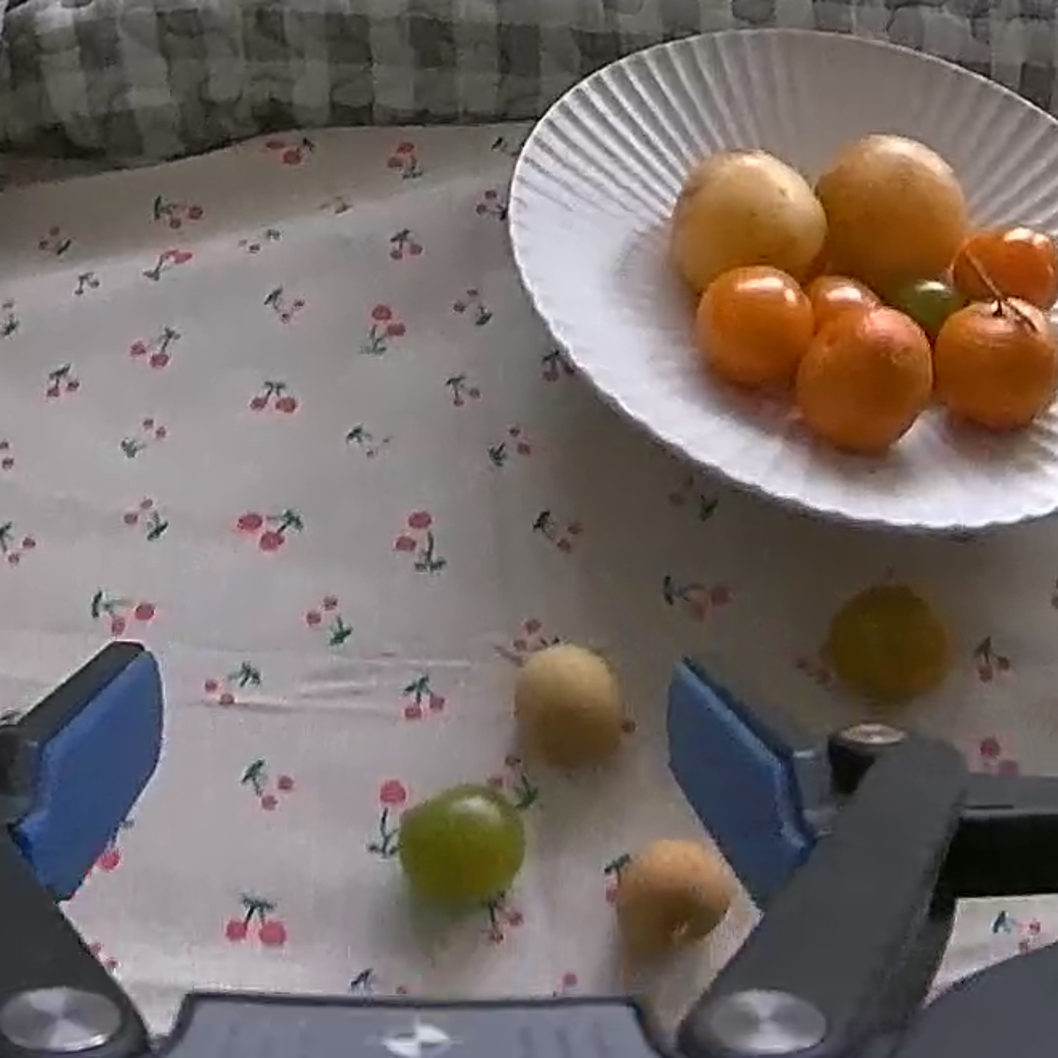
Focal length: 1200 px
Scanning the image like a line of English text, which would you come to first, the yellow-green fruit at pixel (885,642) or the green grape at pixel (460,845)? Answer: the green grape
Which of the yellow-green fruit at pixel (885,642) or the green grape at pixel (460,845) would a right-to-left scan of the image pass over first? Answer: the yellow-green fruit
